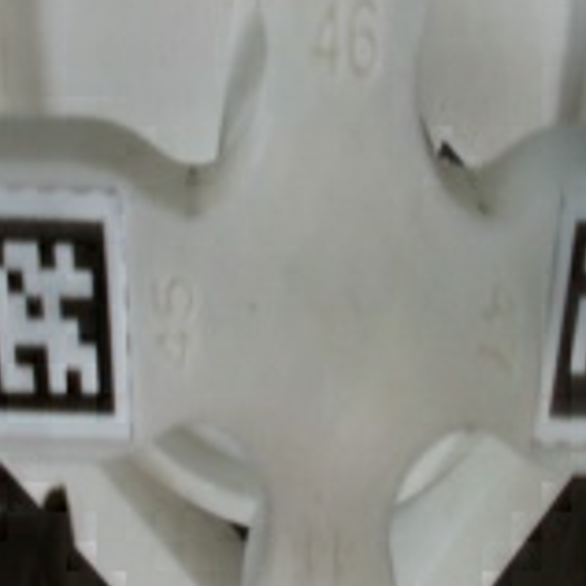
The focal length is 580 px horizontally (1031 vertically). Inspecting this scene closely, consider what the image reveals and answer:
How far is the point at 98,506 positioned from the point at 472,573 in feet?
0.43

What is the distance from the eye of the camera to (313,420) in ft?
0.31

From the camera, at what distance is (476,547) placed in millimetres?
211

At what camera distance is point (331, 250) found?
88 mm

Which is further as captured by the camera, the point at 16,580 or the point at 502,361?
the point at 502,361

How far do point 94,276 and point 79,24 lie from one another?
112mm

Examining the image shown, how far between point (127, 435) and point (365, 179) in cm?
4.4

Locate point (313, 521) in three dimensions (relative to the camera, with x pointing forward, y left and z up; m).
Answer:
(0.100, -0.003, -0.022)

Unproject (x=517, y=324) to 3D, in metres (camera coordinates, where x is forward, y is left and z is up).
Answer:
(0.093, -0.035, -0.003)

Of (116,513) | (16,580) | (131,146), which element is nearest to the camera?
(16,580)

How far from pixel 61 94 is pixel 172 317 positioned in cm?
11.9

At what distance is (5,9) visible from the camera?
0.17 metres

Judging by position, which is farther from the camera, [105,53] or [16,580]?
[105,53]

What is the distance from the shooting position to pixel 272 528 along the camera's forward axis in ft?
0.33

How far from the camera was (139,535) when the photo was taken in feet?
0.68

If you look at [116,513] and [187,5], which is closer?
[187,5]

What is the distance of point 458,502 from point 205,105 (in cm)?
11.7

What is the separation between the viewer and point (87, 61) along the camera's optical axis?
18.5 cm

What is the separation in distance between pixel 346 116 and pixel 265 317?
21 millimetres

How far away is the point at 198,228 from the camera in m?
0.09

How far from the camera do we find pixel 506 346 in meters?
0.09

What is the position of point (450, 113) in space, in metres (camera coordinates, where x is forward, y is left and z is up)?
(0.196, -0.053, 0.034)

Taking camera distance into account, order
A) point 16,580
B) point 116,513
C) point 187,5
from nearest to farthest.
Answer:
1. point 16,580
2. point 187,5
3. point 116,513
